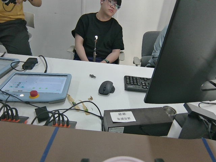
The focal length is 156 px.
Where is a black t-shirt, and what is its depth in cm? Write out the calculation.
Location: (97, 33)
Edge pixels: (88, 13), (108, 54)
Size in the image = √((108 − 88)² + (54 − 13)²) = 46 px
Real size ≈ 39.5 cm
Depth = focal length × real size / size in the image = 156 × 39.5 / 46 = 134.0 cm
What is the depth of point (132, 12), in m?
2.037
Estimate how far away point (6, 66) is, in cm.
85.0
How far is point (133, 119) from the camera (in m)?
0.525
